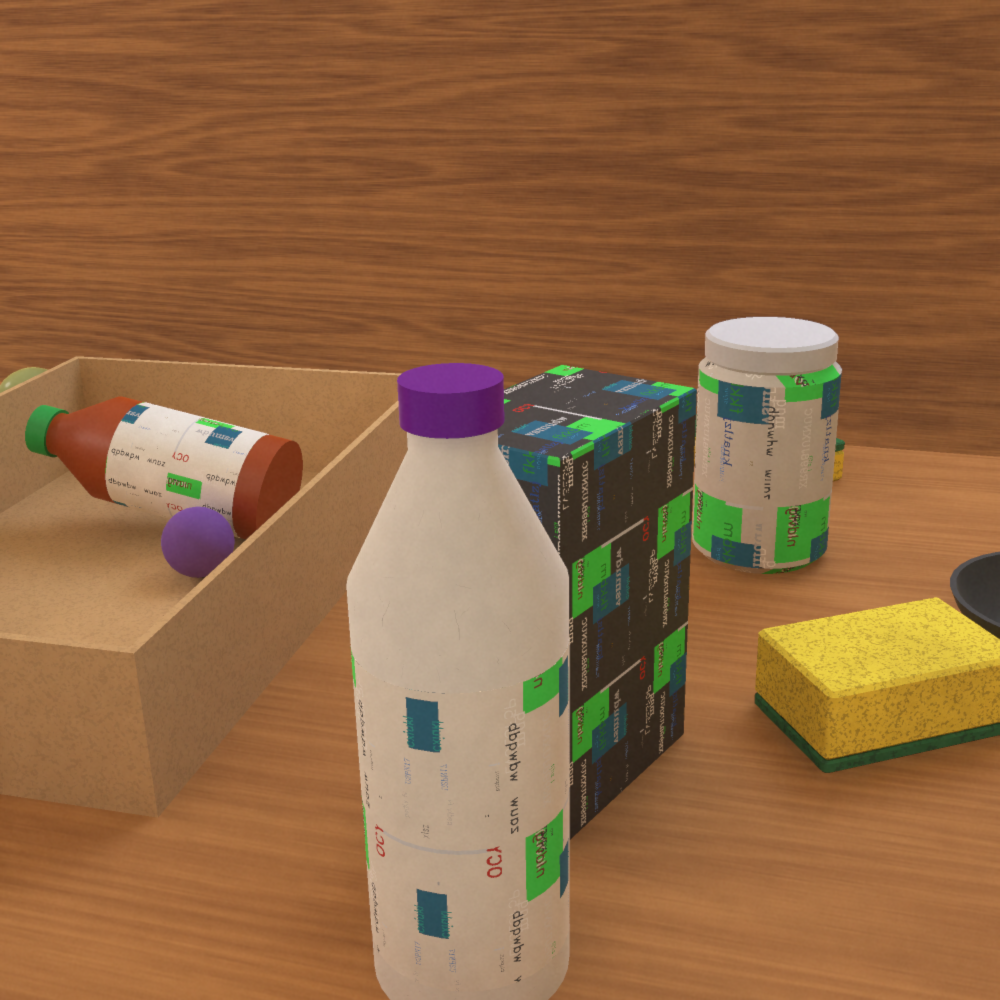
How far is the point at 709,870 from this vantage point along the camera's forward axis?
47.2 cm

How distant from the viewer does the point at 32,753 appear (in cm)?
51.4

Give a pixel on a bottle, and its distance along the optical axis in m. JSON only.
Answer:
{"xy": [462, 709], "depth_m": 0.359}

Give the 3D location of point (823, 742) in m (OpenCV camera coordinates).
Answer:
(0.134, 0.100, 0.524)

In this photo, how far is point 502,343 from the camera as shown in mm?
1115

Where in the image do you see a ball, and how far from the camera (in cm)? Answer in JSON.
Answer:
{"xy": [197, 541], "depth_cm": 69.0}

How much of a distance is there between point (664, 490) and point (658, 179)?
593mm

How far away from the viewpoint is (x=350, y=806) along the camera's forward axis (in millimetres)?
514

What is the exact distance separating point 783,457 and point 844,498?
15.1cm

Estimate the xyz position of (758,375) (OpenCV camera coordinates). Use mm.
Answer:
(136, -65, 666)

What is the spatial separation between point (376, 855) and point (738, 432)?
1.176 feet

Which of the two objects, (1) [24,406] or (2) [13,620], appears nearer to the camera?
(2) [13,620]

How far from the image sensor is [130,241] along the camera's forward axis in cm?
118.7

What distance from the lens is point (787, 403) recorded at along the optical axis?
66.5 centimetres

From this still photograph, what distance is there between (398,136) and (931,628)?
68.7 centimetres

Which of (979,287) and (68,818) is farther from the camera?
(979,287)

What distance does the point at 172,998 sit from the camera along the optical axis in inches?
16.44

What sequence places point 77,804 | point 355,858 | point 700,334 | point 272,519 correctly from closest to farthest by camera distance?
point 355,858 < point 77,804 < point 272,519 < point 700,334

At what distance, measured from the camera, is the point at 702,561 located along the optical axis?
0.725m
